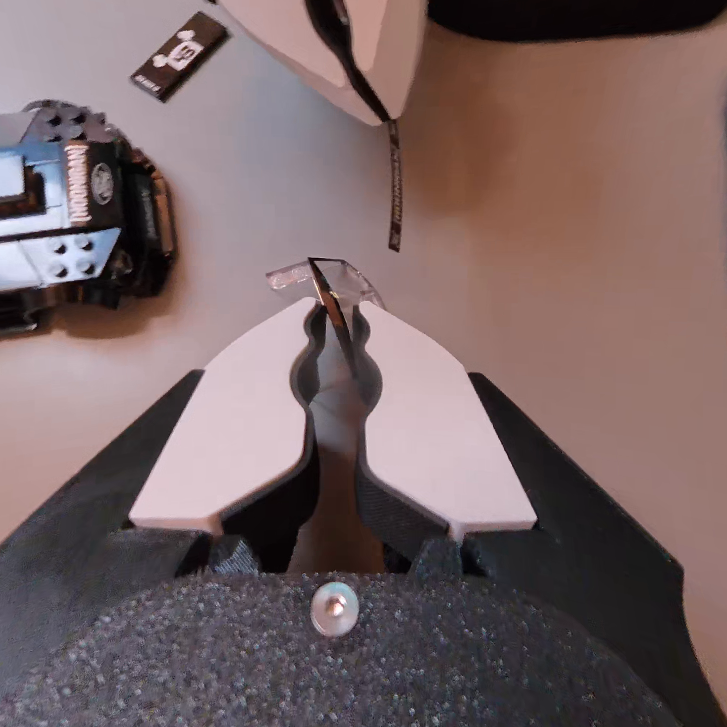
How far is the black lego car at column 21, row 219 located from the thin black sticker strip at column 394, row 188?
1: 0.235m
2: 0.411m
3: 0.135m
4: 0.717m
3
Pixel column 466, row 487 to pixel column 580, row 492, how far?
0.020m
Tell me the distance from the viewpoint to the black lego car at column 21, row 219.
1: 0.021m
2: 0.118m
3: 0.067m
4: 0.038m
2
